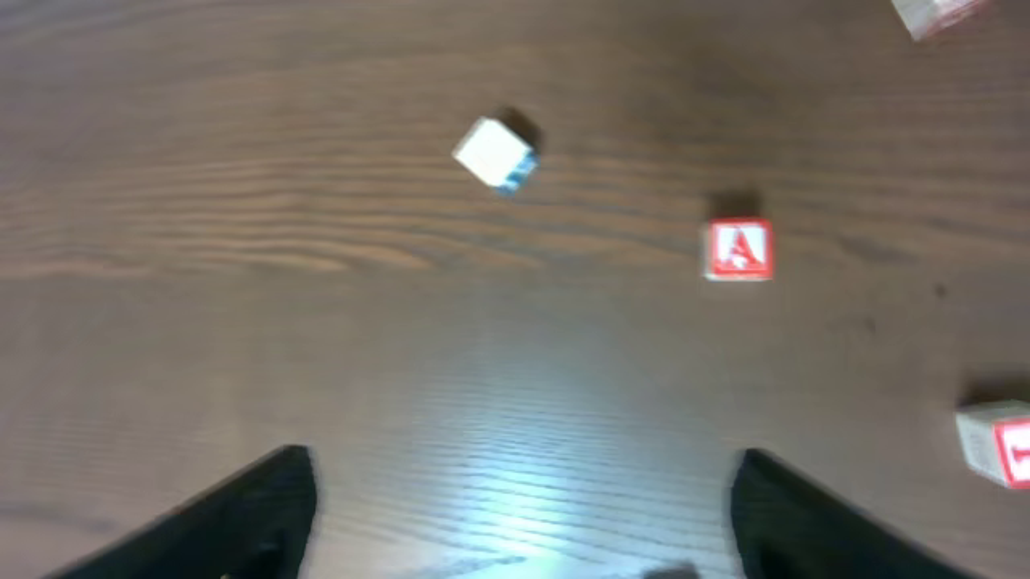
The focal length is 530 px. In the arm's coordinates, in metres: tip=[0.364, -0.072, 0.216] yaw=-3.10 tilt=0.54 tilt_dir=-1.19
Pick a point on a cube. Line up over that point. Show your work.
Cube: pixel (992, 423)
Spot straight below the gripper: (590, 363)
Gap right in the image ≈ 0.194 m
Gap up in the image ≈ -0.021 m
Image right, in the arm's axes = (cos(yaw), sin(yaw)) = (cos(-3.10), sin(-3.10)) = (-0.999, -0.042)
Image up, in the arm's axes = (-sin(yaw), cos(yaw)) = (0.042, -0.999)
Move = gap right × image right + gap up × image up = 0.194 × (-0.999, -0.042) + (-0.021) × (0.042, -0.999) = (-0.195, 0.013) m
New position = tip + move = (0.364, -0.072) + (-0.195, 0.013) = (0.169, -0.059) m
Length of the move = √((-0.195)² + 0.013²) = 0.195 m
Lined up already (within 0.02 m)? 0.195 ≥ 0.02, so no
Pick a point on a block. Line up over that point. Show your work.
Block: pixel (737, 238)
Spot straight below the gripper: (590, 363)
Gap right in the image ≈ 0.078 m
Gap up in the image ≈ 0.070 m
Image right, in the arm's axes = (cos(yaw), sin(yaw)) = (cos(-3.10), sin(-3.10)) = (-0.999, -0.042)
Image up, in the arm's axes = (-sin(yaw), cos(yaw)) = (0.042, -0.999)
Move = gap right × image right + gap up × image up = 0.078 × (-0.999, -0.042) + 0.070 × (0.042, -0.999) = (-0.075, -0.073) m
New position = tip + move = (0.364, -0.072) + (-0.075, -0.073) = (0.289, -0.145) m
Length of the move = √((-0.075)² + (-0.073)²) = 0.105 m
Lined up already (within 0.02 m)? 0.105 ≥ 0.02, so no
